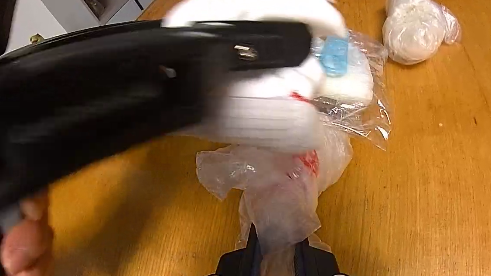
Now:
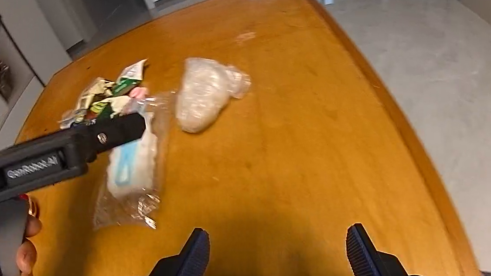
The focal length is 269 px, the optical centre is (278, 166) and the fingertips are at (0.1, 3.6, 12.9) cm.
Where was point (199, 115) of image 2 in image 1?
[425, 46]
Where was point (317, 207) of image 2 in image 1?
out of view
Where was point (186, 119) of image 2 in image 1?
[407, 47]
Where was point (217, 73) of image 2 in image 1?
[435, 8]
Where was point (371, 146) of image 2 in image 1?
out of view
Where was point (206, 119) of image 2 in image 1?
[429, 53]
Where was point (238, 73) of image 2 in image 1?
[451, 16]
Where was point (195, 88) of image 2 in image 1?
[418, 15]
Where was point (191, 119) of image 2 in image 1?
[415, 48]
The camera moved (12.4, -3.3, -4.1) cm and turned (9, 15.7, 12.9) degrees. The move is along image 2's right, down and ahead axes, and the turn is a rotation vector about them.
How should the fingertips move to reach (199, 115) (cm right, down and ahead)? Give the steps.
In image 1: (425, 46)
Lens distortion: too large to triangulate
Depth by eye: about 26.8 cm
Right of the camera: about -8.2 cm
Down from the camera: about -5.3 cm
Offset = (right, down, depth) - fingertips = (-8.2, -5.3, 26.8) - (0.1, 3.6, 12.9) = (-8.3, -8.9, 13.9) cm
If I closed now, would that point be between the fingertips? no
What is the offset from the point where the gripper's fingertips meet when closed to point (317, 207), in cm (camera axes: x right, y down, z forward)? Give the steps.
In image 1: out of view, so can't triangulate
Depth by eye: about 21.6 cm
Right of the camera = (x - centre x) * depth / focal length = (317 - 278) * 21.6 / 269 = 3.1 cm
Down from the camera = (y - centre y) * depth / focal length = (207 - 166) * 21.6 / 269 = 3.3 cm
Offset = (right, down, depth) - fingertips = (3.1, 3.3, 21.6) - (0.1, 3.6, 12.9) = (3.0, -0.3, 8.7) cm
If I closed now, would that point be between the fingertips? no
